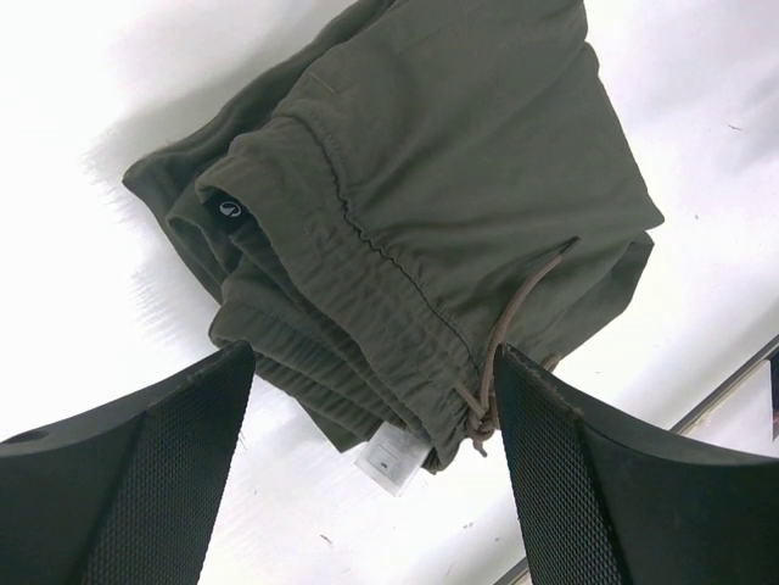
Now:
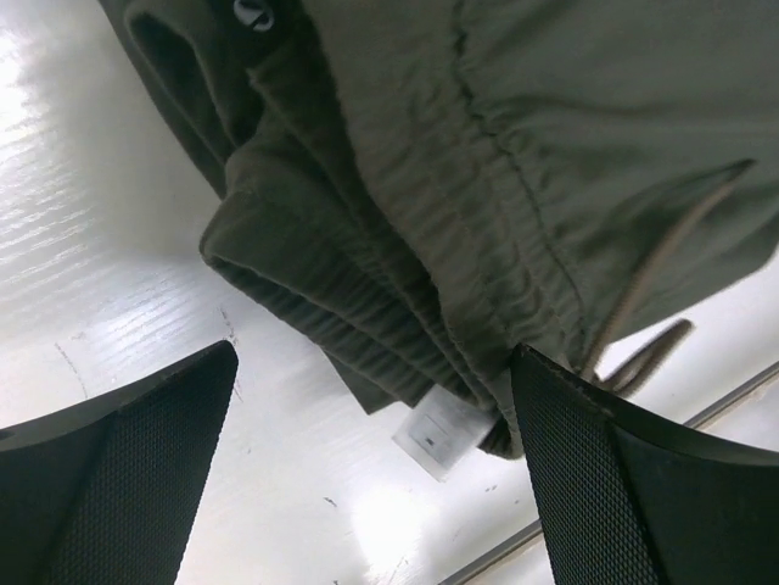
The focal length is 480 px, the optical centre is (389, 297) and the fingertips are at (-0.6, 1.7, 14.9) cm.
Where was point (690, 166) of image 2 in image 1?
[531, 247]
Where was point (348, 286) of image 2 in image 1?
[305, 353]
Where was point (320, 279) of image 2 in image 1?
[285, 348]
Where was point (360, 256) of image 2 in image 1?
[309, 331]
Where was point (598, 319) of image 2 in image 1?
[485, 357]
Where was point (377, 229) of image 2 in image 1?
[314, 313]
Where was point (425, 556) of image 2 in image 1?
out of view
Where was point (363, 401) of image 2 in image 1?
[334, 441]
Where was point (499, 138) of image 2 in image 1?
[382, 250]
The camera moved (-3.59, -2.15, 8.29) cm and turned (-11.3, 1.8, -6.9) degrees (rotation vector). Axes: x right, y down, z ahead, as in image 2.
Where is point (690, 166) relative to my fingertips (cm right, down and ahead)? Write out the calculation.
In image 1: (531, 247)
Lens distortion: small
With the camera's turn undone = (531, 247) rotated by (11.3, -1.8, 6.9) degrees = (531, 167)
Disparity in x = 531 - 690 = -159 px
Pixels from centre = 531 - 389 = 142 px
Depth = (focal length · move right - pixels from centre · move ahead) / disparity = (480 · (-3.59) - 142 · 8.29) / (-159) = (-1723.2 - 1177.18) / (-159) = -2900.38 / (-159) = 18.2 cm
Right of the camera ≈ 11.6 cm
Down from the camera ≈ -5.0 cm
From the fingertips = (right, down, depth) - fingertips = (11.6, -5.0, 18.2) - (-0.6, 1.7, 14.9) = (12.2, -6.7, 3.3) cm
Between the fingers? no
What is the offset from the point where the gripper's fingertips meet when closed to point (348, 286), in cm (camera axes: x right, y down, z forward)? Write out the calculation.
In image 1: (305, 353)
Lens distortion: small
With the camera's turn undone = (305, 353) rotated by (11.3, -1.8, 6.9) degrees = (289, 247)
Disparity in x = 289 - 348 = -59 px
Pixels from centre = 289 - 389 = -100 px
Depth = (focal length · move right - pixels from centre · move ahead) / disparity = (480 · (-3.59) - (-100) · 8.29) / (-59) = (-1723.2 - (-829)) / (-59) = -894.2 / (-59) = 15.2 cm
Right of the camera = (x - centre x) · depth / focal length = (348 - 389) · 15.2 / 480 = -1.3 cm
Down from the camera = (y - centre y) · depth / focal length = (286 - 297) · 15.2 / 480 = -0.3 cm
From the fingertips = (right, down, depth) - fingertips = (-1.3, -0.3, 15.2) - (-0.6, 1.7, 14.9) = (-0.7, -2.0, 0.3) cm
Between the fingers? no
